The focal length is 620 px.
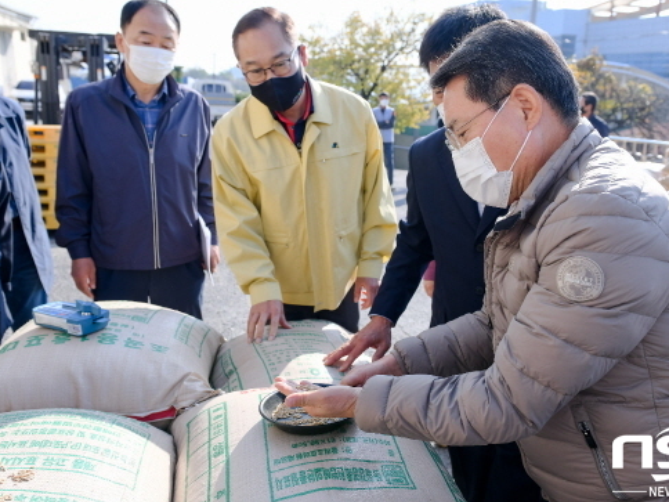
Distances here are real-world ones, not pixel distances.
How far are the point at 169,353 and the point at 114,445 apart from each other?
504 mm

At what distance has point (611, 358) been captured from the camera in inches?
41.9

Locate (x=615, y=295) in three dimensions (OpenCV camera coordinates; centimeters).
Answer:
(46, 7, 102)

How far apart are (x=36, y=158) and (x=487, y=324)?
7156 mm

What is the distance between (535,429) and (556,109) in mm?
619

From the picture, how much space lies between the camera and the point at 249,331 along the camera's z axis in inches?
89.6

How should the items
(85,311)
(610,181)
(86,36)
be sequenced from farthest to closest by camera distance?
(86,36), (85,311), (610,181)

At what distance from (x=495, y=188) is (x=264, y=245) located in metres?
1.21

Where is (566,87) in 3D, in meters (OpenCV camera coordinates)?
(0.46, -0.32, 1.24)

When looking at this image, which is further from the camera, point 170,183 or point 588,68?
point 588,68

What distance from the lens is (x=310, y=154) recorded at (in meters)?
2.38

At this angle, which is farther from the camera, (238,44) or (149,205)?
(149,205)

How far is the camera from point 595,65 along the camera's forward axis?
20905 millimetres

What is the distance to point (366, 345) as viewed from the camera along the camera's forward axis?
6.62 feet

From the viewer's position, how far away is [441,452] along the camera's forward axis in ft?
9.86

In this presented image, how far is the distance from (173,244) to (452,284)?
1.35 m

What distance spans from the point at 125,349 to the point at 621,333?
4.94 feet

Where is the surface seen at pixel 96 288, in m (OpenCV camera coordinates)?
(-1.11, 0.17, 2.89)

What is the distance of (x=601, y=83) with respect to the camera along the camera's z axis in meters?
21.7

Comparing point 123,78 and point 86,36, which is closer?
point 123,78

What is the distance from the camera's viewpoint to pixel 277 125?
7.65 ft

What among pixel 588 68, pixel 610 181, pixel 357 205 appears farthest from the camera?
pixel 588 68

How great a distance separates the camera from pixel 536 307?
1.10 meters
